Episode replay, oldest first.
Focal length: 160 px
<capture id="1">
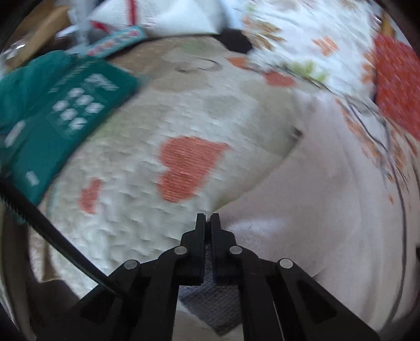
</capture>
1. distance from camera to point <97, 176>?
approximately 173 mm
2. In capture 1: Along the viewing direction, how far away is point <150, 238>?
approximately 133 mm
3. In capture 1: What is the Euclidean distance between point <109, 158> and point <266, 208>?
approximately 198 mm
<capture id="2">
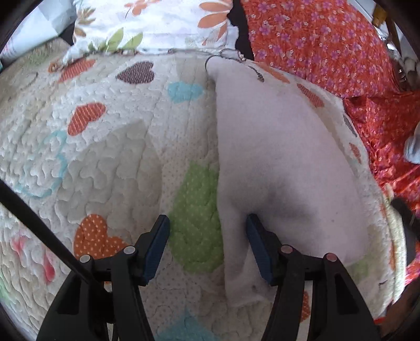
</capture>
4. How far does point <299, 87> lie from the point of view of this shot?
approximately 315 mm
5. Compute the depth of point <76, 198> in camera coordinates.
approximately 112 mm
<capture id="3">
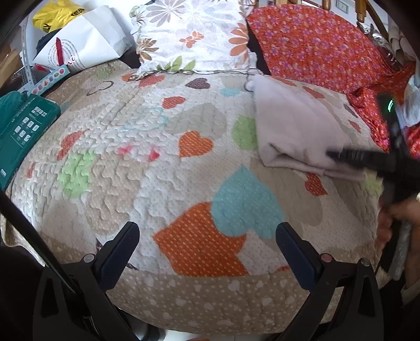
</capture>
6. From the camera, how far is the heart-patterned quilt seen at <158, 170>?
approximately 207 mm
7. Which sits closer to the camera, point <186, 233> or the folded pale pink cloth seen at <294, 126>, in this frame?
point <186, 233>
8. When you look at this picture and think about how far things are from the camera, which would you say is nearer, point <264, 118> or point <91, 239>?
point <91, 239>
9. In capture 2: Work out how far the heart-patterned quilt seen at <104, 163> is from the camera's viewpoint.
approximately 136 mm
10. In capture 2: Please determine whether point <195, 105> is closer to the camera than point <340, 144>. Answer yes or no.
yes
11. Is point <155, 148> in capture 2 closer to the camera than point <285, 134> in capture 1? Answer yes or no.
yes
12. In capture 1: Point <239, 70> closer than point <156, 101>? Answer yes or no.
no
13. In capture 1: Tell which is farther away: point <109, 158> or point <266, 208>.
point <109, 158>
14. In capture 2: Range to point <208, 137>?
approximately 169 mm
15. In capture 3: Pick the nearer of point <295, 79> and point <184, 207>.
point <184, 207>
